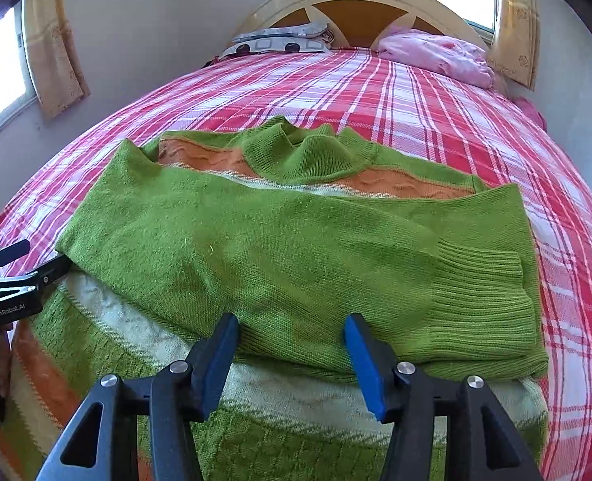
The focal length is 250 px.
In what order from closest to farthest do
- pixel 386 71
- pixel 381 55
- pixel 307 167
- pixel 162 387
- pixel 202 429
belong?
pixel 162 387, pixel 202 429, pixel 307 167, pixel 386 71, pixel 381 55

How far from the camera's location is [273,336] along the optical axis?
0.104 meters

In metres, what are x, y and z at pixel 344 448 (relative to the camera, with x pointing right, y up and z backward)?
(0.021, -0.085, -0.074)

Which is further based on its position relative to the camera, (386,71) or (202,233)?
(386,71)

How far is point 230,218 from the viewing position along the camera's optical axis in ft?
0.517

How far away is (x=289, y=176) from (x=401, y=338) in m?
0.152

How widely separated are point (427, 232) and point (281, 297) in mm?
97

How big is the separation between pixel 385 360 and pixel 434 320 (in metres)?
0.048

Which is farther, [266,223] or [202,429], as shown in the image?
[266,223]

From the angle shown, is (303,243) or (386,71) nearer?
(303,243)

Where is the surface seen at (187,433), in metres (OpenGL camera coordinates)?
(-0.028, -0.050, -0.045)

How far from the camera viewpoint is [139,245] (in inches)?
5.65

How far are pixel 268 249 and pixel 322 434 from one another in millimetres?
98

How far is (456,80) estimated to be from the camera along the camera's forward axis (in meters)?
0.707

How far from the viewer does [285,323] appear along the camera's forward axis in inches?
4.24

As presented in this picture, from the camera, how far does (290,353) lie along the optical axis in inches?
3.95

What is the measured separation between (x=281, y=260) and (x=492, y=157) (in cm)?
32.5

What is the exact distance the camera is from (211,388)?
0.068 metres

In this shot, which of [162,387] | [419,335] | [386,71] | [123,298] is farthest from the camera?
[386,71]

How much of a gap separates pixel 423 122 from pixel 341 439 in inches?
15.24

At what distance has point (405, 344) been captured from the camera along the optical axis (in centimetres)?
10.0

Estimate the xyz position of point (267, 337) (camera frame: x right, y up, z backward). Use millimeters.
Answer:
(-13, -43, -105)

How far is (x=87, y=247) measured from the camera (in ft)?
0.468
